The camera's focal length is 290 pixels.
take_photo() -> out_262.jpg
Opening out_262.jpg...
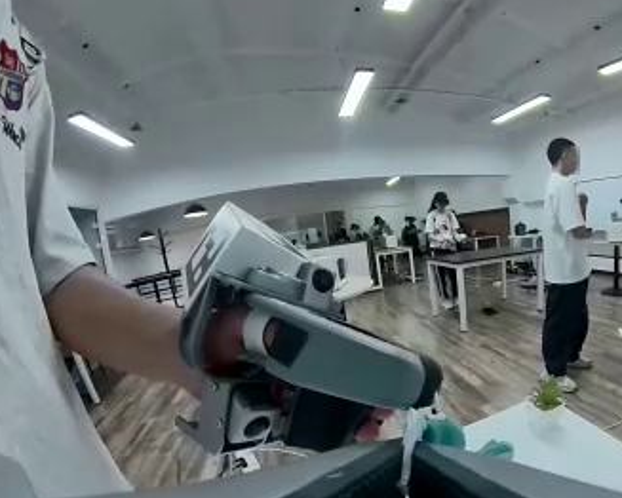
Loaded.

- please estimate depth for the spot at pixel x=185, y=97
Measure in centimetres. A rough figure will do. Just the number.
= 474
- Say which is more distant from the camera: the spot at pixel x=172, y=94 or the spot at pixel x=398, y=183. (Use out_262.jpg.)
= spot at pixel x=398, y=183
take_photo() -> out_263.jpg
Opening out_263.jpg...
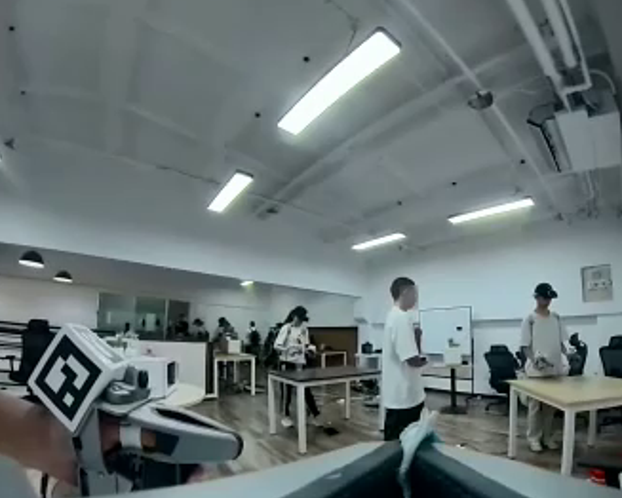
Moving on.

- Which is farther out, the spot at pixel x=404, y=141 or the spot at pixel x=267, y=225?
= spot at pixel x=267, y=225
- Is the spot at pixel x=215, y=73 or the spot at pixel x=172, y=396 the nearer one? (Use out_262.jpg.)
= spot at pixel x=172, y=396
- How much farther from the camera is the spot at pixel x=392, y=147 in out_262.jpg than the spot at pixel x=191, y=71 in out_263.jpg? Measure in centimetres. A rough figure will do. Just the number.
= 225
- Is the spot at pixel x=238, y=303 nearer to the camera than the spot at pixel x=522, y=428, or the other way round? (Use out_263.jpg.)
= spot at pixel x=522, y=428
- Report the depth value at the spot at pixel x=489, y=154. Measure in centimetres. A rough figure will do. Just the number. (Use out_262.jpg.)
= 523
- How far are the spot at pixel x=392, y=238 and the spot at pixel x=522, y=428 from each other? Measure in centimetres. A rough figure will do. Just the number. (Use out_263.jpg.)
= 353
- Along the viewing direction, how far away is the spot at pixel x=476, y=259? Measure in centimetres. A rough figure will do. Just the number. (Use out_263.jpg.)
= 468
